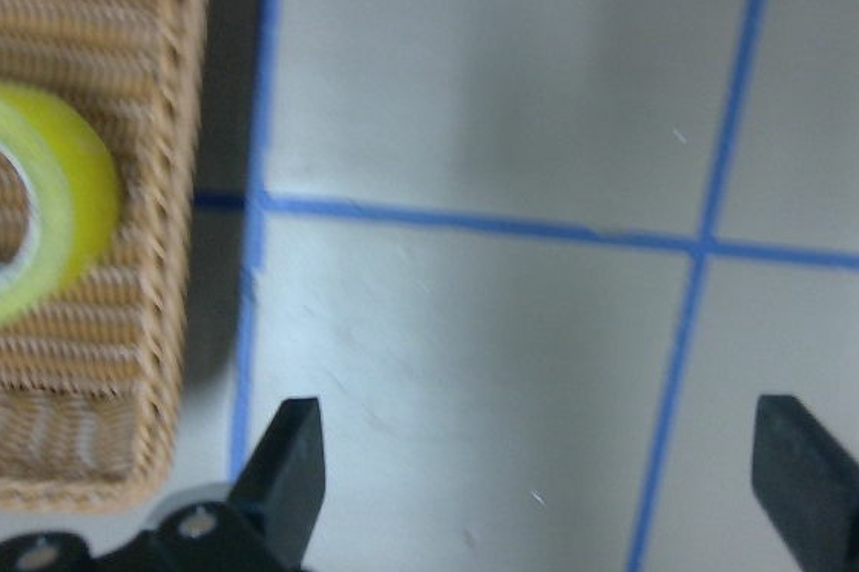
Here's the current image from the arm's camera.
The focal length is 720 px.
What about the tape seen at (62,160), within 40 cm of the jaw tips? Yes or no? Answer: yes
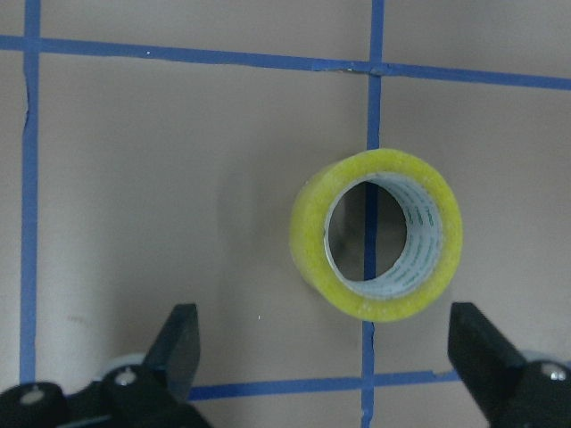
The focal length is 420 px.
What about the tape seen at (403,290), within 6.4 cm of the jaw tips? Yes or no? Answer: no
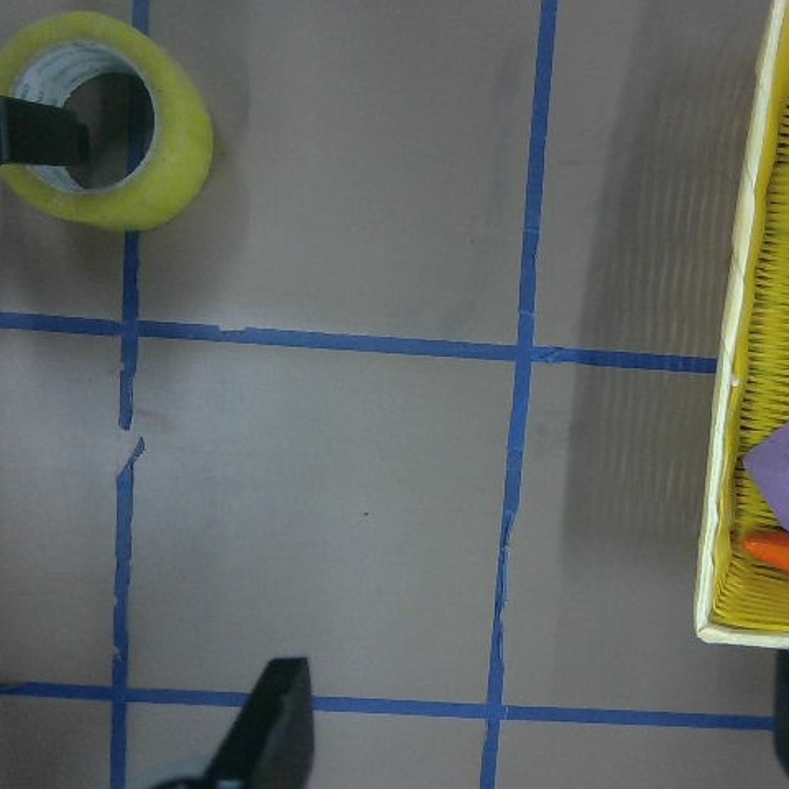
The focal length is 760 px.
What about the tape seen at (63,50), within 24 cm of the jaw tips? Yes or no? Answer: no
